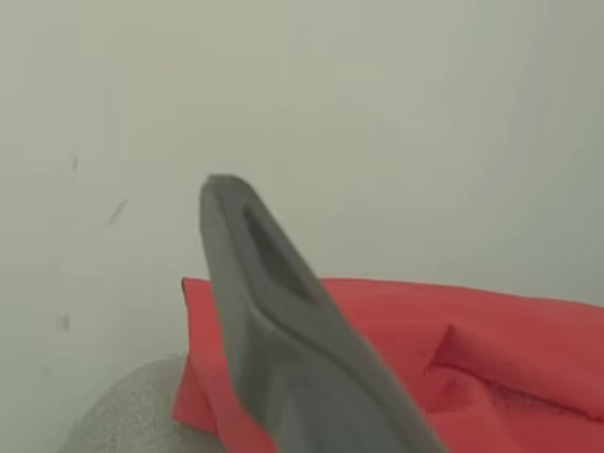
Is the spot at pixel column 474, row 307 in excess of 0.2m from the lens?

Yep

